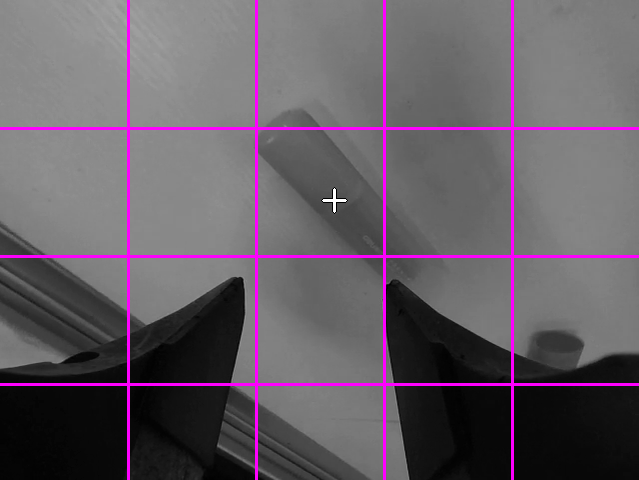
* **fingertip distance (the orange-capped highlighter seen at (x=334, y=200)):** 3.9 cm
